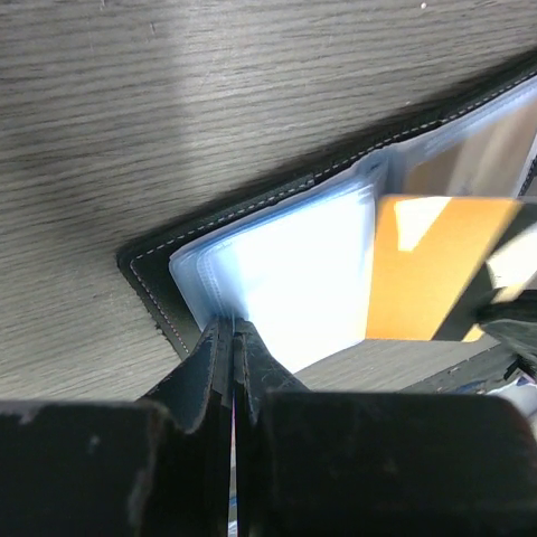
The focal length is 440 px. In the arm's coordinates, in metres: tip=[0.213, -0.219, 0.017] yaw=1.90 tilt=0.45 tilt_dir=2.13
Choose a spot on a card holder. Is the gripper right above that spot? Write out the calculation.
Card holder: pixel (521, 101)
Spot straight below the gripper: (221, 309)
Gap right in the picture ≈ 0.100 m
Gap up in the picture ≈ 0.060 m
Picture right, in the arm's axes = (cos(yaw), sin(yaw)) = (cos(1.90), sin(1.90)) = (-0.323, 0.946)
Picture up, in the arm's axes = (-sin(yaw), cos(yaw)) = (-0.946, -0.323)
Move = gap right * picture right + gap up * picture up = 0.100 * (-0.323, 0.946) + 0.060 * (-0.946, -0.323) = (-0.089, 0.075) m
Goal = tip + move = (0.213, -0.219) + (-0.089, 0.075) = (0.124, -0.144) m
Distance to move = sqrt((-0.089)^2 + 0.075^2) = 0.116 m
Lined up (within 0.02 m)? 0.116 >= 0.02, so no
